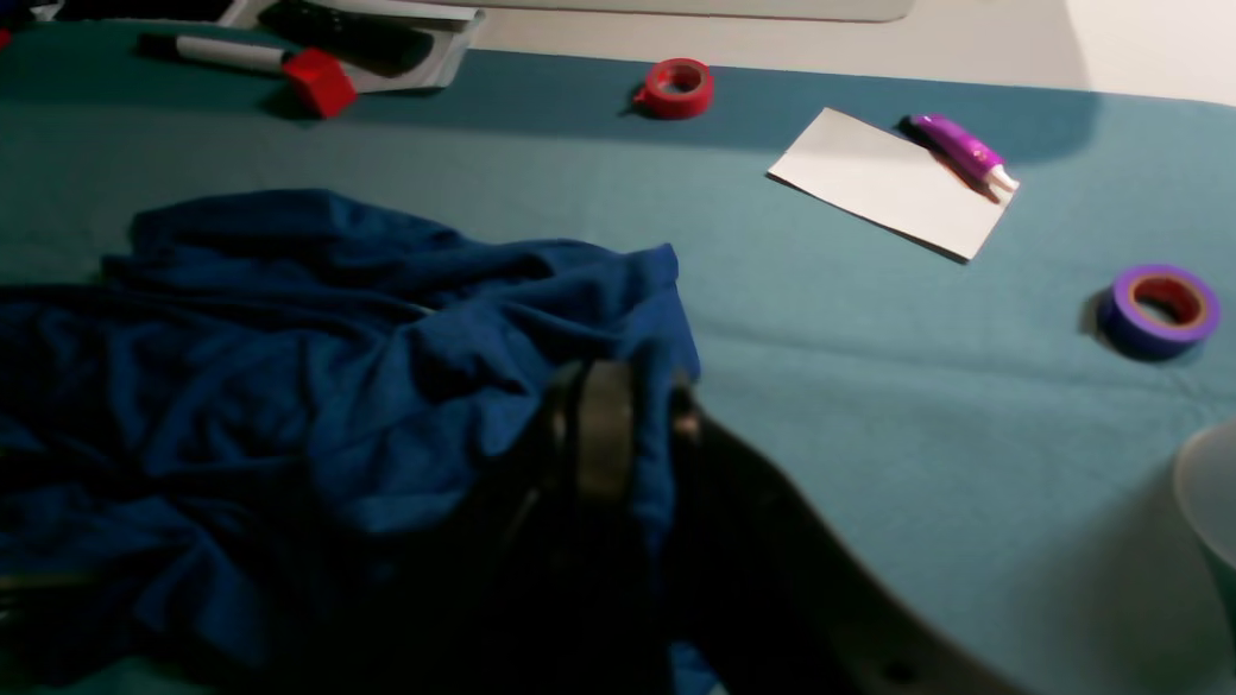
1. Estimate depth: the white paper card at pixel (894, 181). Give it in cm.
Looks like 40 cm.
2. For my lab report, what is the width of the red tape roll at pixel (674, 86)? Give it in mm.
I'd say 50 mm.
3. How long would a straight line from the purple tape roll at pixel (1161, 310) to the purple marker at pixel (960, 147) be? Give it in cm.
Roughly 15 cm in a straight line.
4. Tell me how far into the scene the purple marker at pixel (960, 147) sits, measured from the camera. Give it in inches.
I'd estimate 16 in.
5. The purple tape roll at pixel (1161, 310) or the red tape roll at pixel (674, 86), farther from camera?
Looks like the red tape roll.
